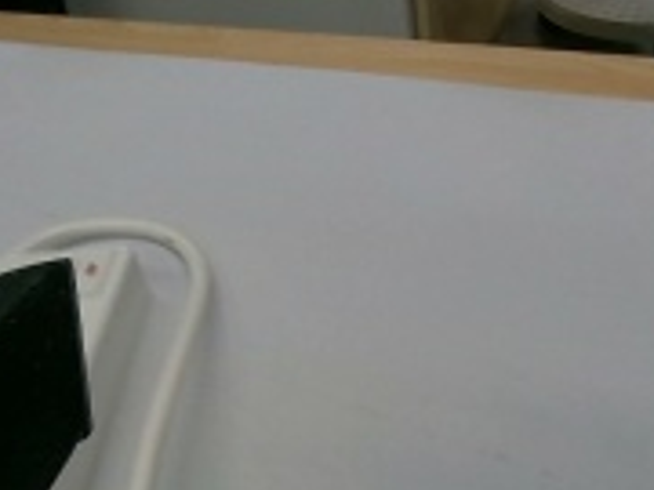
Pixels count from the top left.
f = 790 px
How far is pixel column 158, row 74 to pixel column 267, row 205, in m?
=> About 0.190 m apart.
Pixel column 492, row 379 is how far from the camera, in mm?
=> It's about 259 mm away.
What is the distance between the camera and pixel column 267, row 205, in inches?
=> Pixel column 267, row 205 sits about 14.4 in away.
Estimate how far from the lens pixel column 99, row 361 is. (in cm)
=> 26.8 cm or so.
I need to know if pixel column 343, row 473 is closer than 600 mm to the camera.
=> Yes
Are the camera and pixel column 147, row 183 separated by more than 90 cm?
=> No
